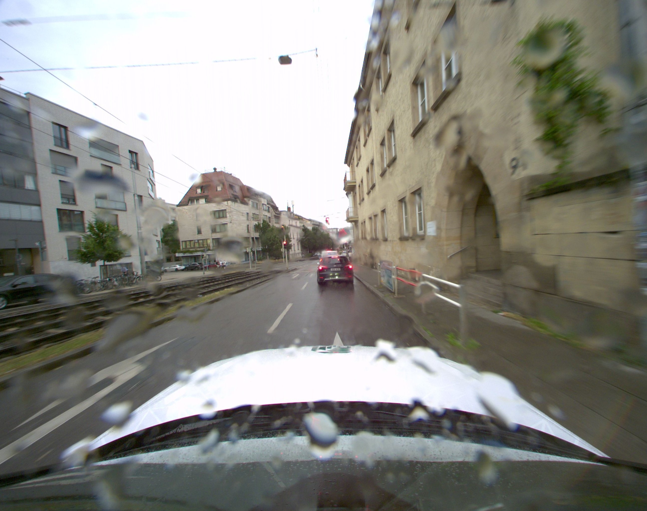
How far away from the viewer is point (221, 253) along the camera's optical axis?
182 ft

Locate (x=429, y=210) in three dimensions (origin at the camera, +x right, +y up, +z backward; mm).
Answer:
(3425, 1442, -8140)

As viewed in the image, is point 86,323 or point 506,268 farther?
point 86,323

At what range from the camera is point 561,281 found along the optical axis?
365 centimetres

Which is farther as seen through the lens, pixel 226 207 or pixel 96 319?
pixel 226 207

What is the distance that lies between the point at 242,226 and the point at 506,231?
6052 cm

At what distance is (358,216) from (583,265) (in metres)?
23.7

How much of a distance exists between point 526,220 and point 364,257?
65.8 ft

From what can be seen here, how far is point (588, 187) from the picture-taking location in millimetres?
3140

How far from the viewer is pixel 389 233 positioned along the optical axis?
13621 millimetres

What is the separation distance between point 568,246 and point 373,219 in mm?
14906

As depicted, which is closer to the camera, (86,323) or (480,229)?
(86,323)

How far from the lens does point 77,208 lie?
2577 cm

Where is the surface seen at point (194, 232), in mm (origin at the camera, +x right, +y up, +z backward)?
(-31406, 4964, -56921)

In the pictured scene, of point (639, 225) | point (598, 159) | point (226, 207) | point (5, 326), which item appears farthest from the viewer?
point (226, 207)

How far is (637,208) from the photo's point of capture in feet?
8.29

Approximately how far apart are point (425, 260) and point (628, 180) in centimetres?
631

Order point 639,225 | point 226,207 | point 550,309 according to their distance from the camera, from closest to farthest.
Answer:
point 639,225
point 550,309
point 226,207

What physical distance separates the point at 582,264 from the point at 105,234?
2887cm

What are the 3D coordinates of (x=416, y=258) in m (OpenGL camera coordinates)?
(3.53, -0.18, -9.64)

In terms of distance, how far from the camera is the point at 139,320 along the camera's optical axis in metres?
5.90

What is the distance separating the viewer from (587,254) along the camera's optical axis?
10.5 ft

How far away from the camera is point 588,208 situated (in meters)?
3.16
